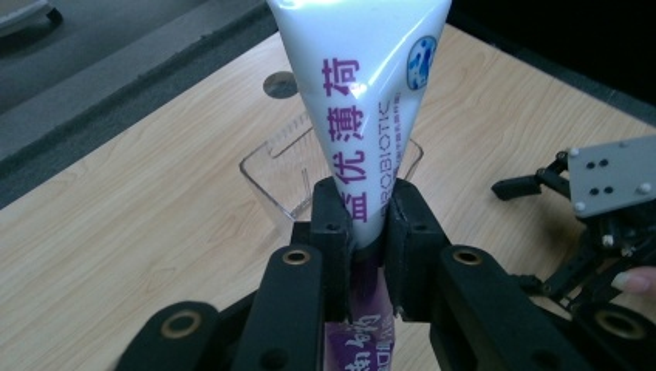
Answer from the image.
What's the extra depth of the surface at (70, 23) beyond the surface at (468, 62)?
Around 100.3 cm.
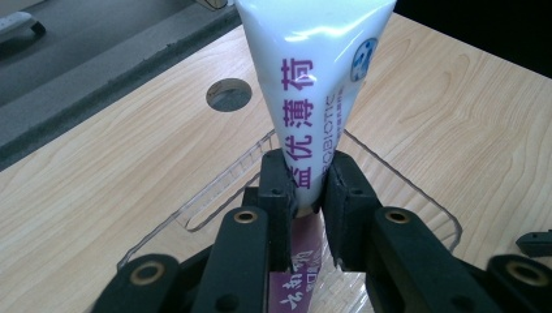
What's the extra depth of the surface at (233, 13) beyond the surface at (330, 44)?
Around 137.0 cm.
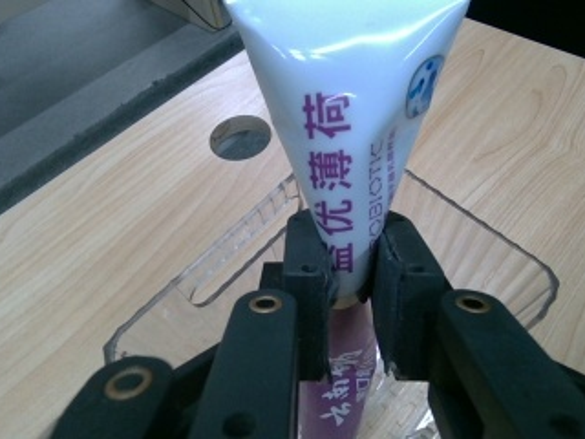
What's the extra depth of the surface at (79, 147) beyond the surface at (189, 169)?
Around 90.8 cm.
